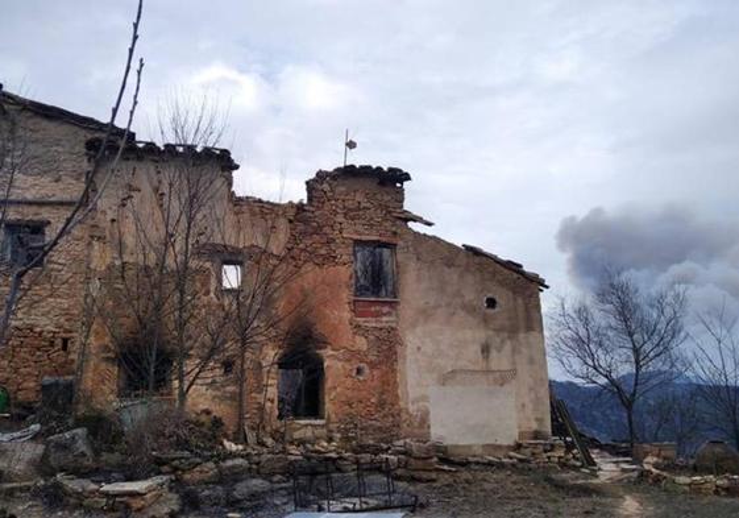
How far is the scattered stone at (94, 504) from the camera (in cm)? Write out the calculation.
Endpoints: (83, 504), (106, 504)
Actual size: about 34.4 cm
Size in pixels = 106 - 83 = 23 px
Focal length: about 640 px
Distance from the camera = focal length * actual size / size in pixels = 640 * 34.4 / 23 = 957.2 cm
